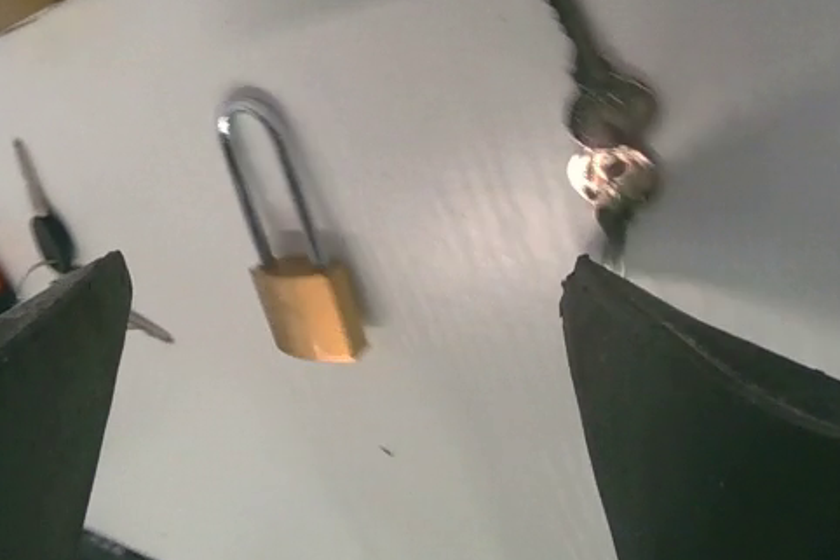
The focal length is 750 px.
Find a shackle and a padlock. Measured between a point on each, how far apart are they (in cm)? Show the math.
Shackle: pixel (243, 105), depth ≈ 19.2 cm
Padlock: pixel (304, 285), depth ≈ 20.0 cm
Gap across the image ≈ 4.9 cm
Depth gap = 20.0 - 19.2 = 0.8 cm
Total distance = √(gap across the image² + depth gap²) = √(4.9² + 0.8²) = 5.0 cm
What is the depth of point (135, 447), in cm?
35.8
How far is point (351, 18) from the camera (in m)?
0.16
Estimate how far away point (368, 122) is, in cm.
17.1
